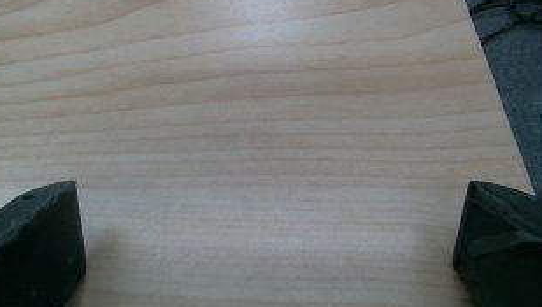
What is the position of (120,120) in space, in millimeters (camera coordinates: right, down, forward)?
(-46, -10, 113)

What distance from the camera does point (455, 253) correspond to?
3.84 inches

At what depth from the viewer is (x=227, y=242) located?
0.322 feet

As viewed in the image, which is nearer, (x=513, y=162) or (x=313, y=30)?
(x=513, y=162)

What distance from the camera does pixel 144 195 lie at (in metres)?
0.102

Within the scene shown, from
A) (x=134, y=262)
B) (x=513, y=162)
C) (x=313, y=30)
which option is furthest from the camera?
(x=313, y=30)

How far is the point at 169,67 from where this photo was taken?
0.124 metres

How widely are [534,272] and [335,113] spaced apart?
0.067 metres

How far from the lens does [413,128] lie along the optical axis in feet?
0.393

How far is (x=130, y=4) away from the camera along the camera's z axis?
0.450ft

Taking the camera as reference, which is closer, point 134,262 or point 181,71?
point 134,262

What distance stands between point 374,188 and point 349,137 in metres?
0.017

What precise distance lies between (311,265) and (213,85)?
0.063m

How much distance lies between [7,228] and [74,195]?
0.69 inches

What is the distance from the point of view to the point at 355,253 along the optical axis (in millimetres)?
100

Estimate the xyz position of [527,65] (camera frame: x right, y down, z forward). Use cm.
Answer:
(71.6, -24.5, 114.8)

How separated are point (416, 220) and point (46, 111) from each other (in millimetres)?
113

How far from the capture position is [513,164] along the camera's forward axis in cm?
11.7

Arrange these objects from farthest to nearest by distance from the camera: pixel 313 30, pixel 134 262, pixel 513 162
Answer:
pixel 313 30 > pixel 513 162 > pixel 134 262

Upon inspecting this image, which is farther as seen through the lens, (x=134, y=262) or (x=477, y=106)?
(x=477, y=106)

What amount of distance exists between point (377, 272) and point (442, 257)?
0.018m

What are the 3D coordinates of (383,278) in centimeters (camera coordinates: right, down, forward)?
(2.8, 3.1, 9.7)

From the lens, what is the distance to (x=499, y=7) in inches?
49.59
